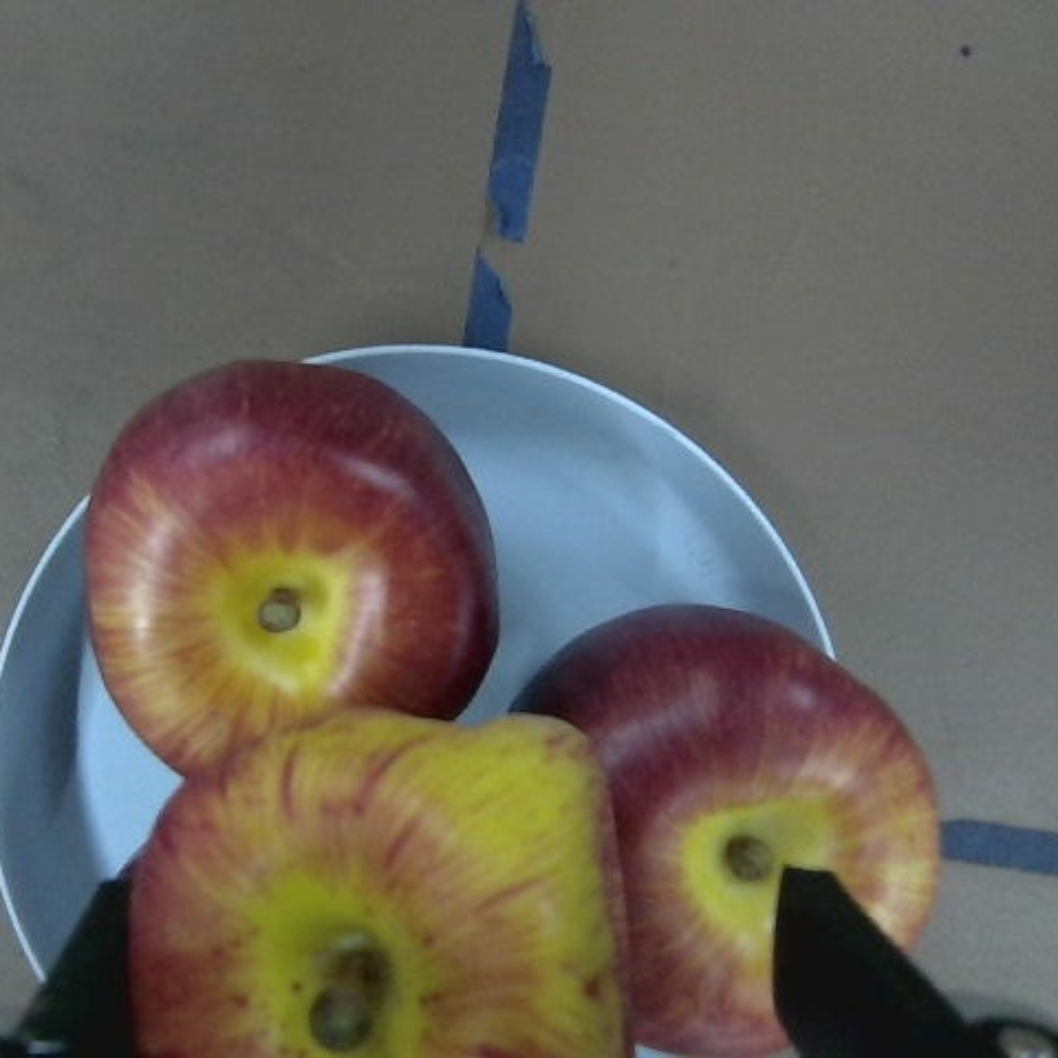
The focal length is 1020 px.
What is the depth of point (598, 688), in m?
0.179
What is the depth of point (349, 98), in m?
0.223
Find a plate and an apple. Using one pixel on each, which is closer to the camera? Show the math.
Plate: at (616, 519), depth ~ 22.2 cm
Apple: at (294, 563), depth ~ 16.2 cm
Compare the depths: 16.2 < 22.2
Closer: apple
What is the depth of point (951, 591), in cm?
22.8
